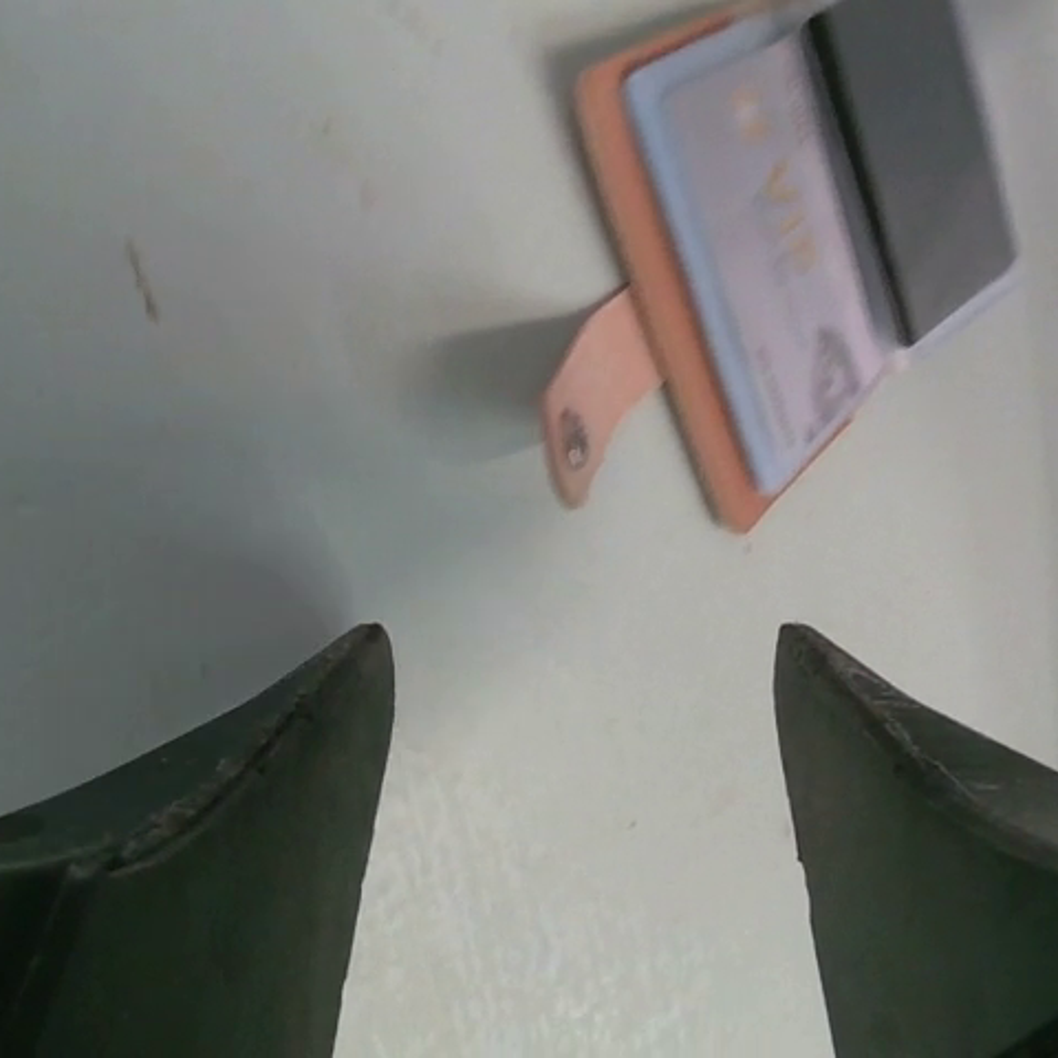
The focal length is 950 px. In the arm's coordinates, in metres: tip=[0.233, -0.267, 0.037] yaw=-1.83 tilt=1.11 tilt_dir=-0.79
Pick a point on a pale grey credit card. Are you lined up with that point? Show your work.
Pale grey credit card: pixel (726, 109)
Where the gripper would land if it went straight down: (466, 633)
Error right in the picture ≈ 0.061 m
Error up in the picture ≈ 0.109 m
Picture right, in the arm's axes = (cos(yaw), sin(yaw)) = (cos(-1.83), sin(-1.83)) = (-0.256, -0.967)
Picture up, in the arm's axes = (-sin(yaw), cos(yaw)) = (0.967, -0.256)
Move = error right * picture right + error up * picture up = 0.061 * (-0.256, -0.967) + 0.109 * (0.967, -0.256) = (0.090, -0.087) m
Target = tip + move = (0.233, -0.267) + (0.090, -0.087) = (0.323, -0.354) m
Distance to move = sqrt(0.090^2 + (-0.087)^2) = 0.125 m
Lined up (within 0.02 m)? 0.125 >= 0.02, so no
